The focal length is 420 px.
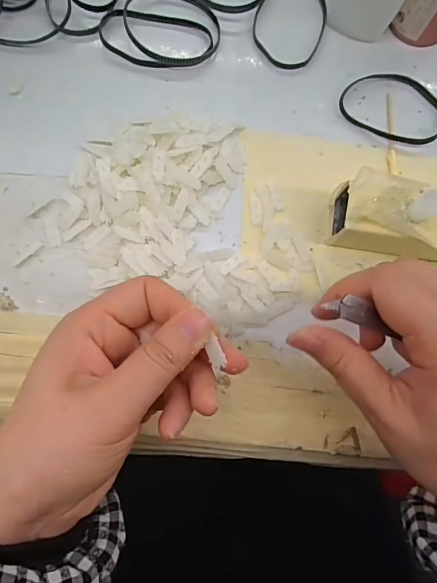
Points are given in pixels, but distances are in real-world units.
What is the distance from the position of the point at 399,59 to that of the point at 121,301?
0.832 ft

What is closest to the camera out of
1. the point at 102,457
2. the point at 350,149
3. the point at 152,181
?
the point at 102,457

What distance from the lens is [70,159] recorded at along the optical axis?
0.852 feet

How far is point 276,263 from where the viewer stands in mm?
258

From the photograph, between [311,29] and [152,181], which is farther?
[311,29]

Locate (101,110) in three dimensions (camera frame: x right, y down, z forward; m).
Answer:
(-0.075, -0.116, 0.268)

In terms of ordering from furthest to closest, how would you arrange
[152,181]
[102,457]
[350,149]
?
[350,149], [152,181], [102,457]

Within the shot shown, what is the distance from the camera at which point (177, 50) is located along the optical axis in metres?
0.278

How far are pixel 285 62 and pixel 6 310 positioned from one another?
241 mm

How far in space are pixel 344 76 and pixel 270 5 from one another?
7.0 centimetres

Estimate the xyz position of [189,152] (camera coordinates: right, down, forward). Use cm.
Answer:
(-1.8, -8.5, 25.7)

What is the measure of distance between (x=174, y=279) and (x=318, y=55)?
18.3 centimetres

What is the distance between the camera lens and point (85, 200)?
25.2 cm

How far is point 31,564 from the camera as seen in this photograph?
0.550 feet

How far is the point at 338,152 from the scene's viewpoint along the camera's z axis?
0.900 ft

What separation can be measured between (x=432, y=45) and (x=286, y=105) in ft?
0.365

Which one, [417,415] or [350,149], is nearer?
[417,415]

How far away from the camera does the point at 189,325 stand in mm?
181

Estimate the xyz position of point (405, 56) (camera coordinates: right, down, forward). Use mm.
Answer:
(128, -161, 290)

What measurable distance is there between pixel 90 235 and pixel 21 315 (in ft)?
0.204

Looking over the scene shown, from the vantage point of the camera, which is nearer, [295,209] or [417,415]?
[417,415]

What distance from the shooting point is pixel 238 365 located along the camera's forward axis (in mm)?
188

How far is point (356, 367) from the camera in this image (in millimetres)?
187
